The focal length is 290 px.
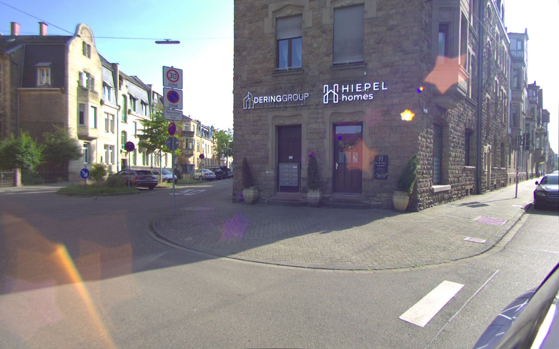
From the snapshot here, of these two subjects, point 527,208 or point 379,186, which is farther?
point 527,208

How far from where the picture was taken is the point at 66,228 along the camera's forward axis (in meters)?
7.32

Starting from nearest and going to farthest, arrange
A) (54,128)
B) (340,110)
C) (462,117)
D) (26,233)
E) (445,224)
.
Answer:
(26,233) < (445,224) < (340,110) < (462,117) < (54,128)

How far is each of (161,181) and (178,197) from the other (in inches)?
365

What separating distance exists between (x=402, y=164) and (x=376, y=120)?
1706 millimetres

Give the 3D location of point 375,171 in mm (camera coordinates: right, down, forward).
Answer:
(3504, 15, 10128)

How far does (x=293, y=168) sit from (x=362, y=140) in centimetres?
279

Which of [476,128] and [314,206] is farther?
[476,128]

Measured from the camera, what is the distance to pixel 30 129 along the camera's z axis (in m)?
27.5

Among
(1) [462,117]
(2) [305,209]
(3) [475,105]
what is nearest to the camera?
(2) [305,209]

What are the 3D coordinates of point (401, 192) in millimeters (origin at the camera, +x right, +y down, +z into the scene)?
(4091, 685, 9435)

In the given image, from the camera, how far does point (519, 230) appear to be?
729cm

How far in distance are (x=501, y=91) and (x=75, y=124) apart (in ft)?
121

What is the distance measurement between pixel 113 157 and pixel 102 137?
10.1ft

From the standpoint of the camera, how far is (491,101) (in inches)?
723

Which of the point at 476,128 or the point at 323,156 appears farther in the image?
the point at 476,128

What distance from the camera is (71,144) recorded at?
2623 centimetres

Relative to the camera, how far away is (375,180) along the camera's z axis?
10179mm

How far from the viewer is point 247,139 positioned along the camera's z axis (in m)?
11.8

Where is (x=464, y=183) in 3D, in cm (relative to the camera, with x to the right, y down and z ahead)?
(922, 61, 1414)

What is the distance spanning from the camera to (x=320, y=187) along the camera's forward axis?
411 inches

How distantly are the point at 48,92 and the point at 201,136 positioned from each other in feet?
144

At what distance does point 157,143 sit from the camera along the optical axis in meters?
23.4
